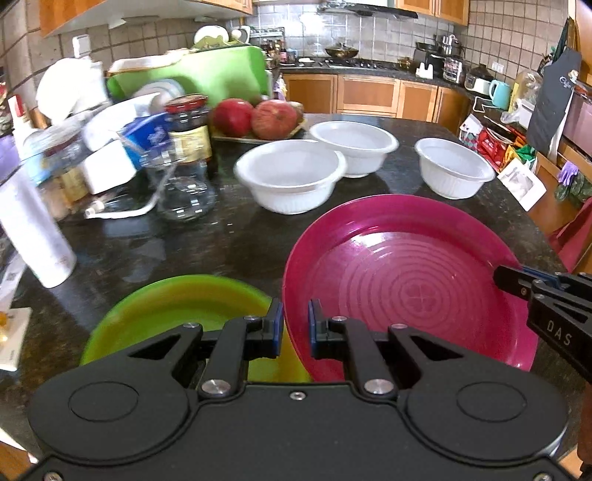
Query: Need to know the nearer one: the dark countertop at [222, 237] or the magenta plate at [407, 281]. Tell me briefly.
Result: The magenta plate.
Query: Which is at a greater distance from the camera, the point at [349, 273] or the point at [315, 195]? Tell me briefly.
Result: It's the point at [315, 195].
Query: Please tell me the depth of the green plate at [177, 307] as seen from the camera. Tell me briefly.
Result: Looks like 0.225m.
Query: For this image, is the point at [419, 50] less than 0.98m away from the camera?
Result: No
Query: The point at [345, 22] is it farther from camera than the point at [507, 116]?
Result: Yes
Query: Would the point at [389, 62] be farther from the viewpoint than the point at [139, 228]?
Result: Yes
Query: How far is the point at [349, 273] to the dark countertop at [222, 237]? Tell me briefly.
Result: Somewhere around 0.175m.
